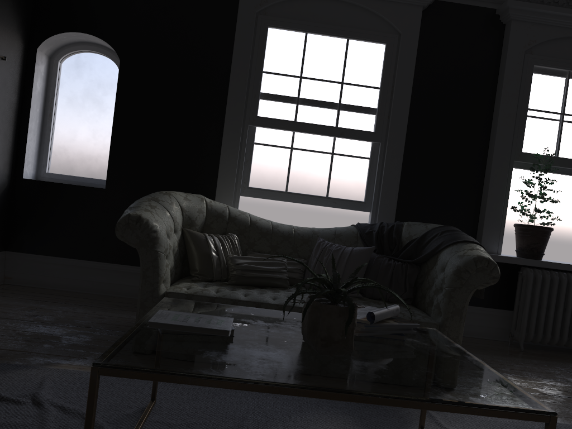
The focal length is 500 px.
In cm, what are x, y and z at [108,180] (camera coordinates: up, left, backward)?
(45, 181, -506)

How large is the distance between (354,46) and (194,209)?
2.39 metres

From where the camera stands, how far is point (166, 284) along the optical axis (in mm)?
3595

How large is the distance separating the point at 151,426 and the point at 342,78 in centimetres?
385

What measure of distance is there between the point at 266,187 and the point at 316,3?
6.30 feet

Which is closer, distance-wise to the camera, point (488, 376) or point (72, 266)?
point (488, 376)

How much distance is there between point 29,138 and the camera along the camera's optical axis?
5045mm

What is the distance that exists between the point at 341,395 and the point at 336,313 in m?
0.39

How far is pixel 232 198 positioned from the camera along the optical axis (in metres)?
4.99

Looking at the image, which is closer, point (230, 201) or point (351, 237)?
point (351, 237)

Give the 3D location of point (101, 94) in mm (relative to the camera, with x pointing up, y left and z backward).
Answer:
(1410, 1998, -5360)

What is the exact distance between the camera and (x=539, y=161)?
503 cm

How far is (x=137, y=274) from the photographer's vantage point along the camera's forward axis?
508cm

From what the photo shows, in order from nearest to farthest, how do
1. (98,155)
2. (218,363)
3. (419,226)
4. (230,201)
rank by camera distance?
(218,363) < (419,226) < (230,201) < (98,155)

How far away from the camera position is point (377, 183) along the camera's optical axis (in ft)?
16.7

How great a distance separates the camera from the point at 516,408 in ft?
5.09

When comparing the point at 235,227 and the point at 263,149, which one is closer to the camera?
the point at 235,227

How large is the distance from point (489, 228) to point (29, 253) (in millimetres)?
4724

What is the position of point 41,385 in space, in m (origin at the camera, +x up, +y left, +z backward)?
(-0.85, 1.28, -2.60)

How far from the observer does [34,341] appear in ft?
11.0

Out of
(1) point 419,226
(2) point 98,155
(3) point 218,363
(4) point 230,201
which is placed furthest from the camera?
(2) point 98,155

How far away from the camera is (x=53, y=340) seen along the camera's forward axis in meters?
3.42

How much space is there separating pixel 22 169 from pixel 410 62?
408cm
